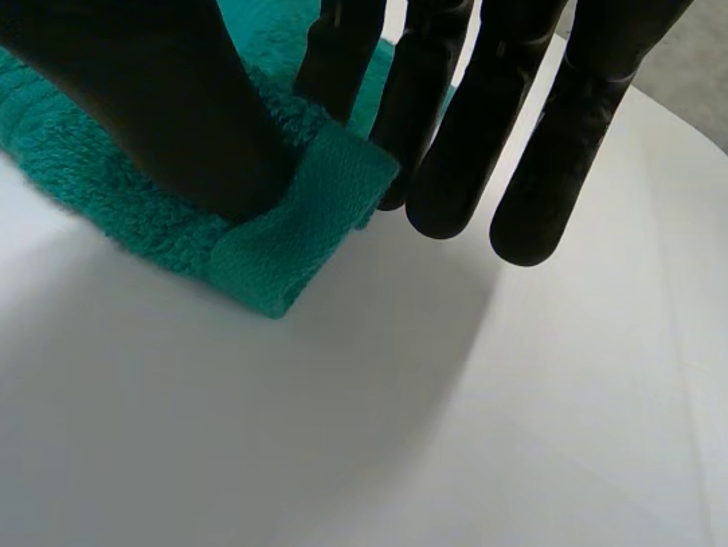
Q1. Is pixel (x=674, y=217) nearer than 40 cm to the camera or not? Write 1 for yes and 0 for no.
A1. 1

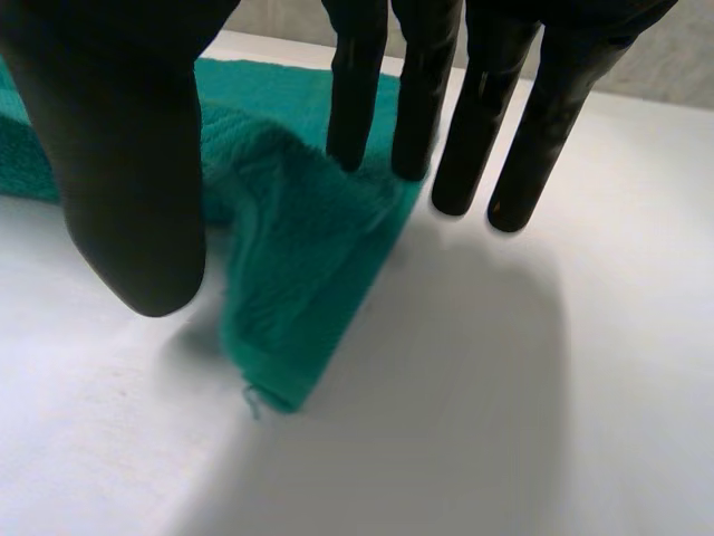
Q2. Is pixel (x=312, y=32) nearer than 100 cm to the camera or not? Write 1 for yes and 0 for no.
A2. 1

